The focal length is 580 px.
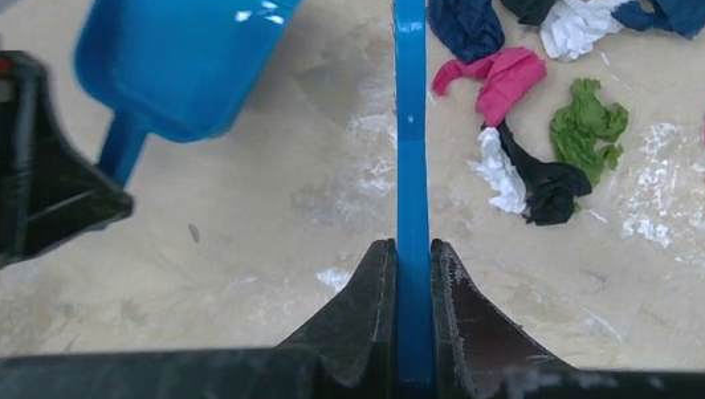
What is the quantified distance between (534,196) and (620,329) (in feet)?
0.327

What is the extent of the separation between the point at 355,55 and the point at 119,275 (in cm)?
23.8

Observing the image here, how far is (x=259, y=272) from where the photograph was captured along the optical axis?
1.356 ft

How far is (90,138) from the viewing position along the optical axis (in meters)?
0.457

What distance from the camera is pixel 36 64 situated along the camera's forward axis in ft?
0.867

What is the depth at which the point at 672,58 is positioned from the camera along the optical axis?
328 millimetres

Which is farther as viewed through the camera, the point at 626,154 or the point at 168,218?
the point at 168,218

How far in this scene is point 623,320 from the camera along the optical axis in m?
0.337

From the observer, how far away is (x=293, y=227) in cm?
40.5

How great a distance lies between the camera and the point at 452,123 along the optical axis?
1.218ft

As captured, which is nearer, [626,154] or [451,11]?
[626,154]

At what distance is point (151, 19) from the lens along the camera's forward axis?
1.160 feet

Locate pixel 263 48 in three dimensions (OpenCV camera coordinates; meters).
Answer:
(-0.050, -0.086, 0.331)

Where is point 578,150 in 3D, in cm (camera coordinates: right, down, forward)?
(13.9, -3.0, 34.0)

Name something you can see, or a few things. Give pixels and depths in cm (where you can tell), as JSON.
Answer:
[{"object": "dustpan", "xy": [186, 23], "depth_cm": 34.7}, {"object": "thin blue brush", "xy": [410, 112]}]

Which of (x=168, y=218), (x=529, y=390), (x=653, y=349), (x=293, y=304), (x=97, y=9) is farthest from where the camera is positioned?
(x=168, y=218)

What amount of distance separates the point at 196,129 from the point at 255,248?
105 millimetres

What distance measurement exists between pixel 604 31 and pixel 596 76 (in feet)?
0.096
